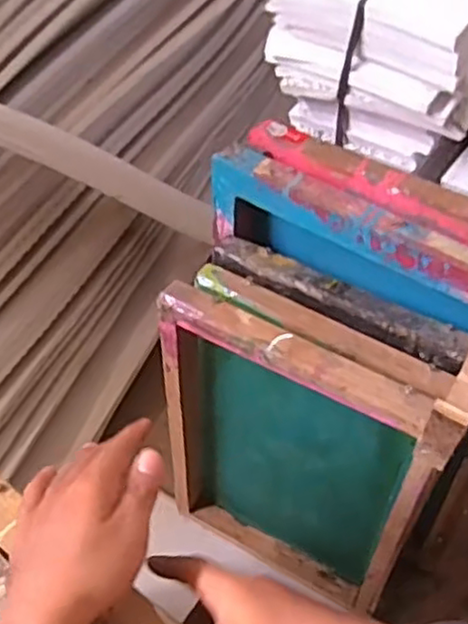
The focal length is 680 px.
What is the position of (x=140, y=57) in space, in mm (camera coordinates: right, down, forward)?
(-129, -358, 1096)

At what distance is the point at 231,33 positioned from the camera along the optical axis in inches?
45.81

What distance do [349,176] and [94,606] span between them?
1.535 ft

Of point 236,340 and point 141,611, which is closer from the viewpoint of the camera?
point 141,611

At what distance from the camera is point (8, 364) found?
93.3cm

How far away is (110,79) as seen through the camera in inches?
42.20

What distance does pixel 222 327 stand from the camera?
617mm

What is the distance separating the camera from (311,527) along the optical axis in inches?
30.04

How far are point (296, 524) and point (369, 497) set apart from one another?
137mm

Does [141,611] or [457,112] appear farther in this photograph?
[457,112]

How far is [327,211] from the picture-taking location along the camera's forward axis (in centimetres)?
63.8

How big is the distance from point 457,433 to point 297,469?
25.8 cm

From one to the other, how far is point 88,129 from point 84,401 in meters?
0.39

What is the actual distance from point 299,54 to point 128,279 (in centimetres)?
44.8

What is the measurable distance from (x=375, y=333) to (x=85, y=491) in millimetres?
330

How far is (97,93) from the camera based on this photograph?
106.3 centimetres

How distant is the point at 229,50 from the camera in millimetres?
1168

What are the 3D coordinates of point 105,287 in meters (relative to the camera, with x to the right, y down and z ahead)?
(-0.181, -0.026, 1.022)

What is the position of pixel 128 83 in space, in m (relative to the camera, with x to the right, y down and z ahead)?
(-0.146, -0.320, 1.088)

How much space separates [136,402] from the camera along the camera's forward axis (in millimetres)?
1004
